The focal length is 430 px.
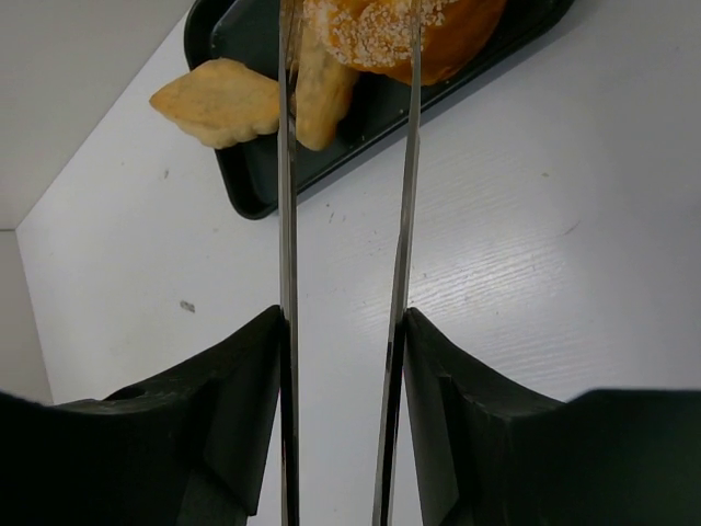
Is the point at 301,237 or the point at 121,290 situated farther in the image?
the point at 121,290

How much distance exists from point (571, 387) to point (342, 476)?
232 mm

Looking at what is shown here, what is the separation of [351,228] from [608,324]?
207mm

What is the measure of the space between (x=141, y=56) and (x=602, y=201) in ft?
1.768

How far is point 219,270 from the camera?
489 mm

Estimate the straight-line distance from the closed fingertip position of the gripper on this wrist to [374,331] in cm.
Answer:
22.4

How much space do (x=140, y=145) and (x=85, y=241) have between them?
23.4 centimetres

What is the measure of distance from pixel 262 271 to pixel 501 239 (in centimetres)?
25.0

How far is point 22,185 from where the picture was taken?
2.357 ft

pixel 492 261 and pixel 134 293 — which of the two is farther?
pixel 134 293

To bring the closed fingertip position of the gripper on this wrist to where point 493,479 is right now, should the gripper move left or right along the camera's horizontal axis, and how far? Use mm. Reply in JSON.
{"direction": "right", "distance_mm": 24}

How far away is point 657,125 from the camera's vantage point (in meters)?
0.241

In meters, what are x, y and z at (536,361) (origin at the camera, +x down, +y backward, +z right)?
(0.069, -0.290, 0.119)

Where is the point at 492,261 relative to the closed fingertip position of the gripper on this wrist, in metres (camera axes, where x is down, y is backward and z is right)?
(-0.018, -0.154, 0.099)

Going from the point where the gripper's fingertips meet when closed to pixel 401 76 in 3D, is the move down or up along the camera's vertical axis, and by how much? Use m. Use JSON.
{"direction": "up", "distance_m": 0.141}

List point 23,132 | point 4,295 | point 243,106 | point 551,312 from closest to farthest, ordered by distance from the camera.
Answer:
1. point 551,312
2. point 243,106
3. point 23,132
4. point 4,295

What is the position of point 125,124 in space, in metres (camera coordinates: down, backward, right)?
(-0.186, -0.585, -0.323)

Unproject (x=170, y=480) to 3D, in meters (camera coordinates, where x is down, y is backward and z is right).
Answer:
(0.032, -0.063, -0.028)

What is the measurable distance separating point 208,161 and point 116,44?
0.178m

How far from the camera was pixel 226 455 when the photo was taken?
3.35 inches

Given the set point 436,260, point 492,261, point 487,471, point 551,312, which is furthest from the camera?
point 436,260

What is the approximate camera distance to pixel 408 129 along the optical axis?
1.091 ft

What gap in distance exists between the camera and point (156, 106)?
0.411m

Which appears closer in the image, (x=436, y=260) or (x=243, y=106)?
(x=436, y=260)

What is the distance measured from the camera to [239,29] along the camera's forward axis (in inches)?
17.25

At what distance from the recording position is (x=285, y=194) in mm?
401

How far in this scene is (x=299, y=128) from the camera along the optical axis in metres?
0.341
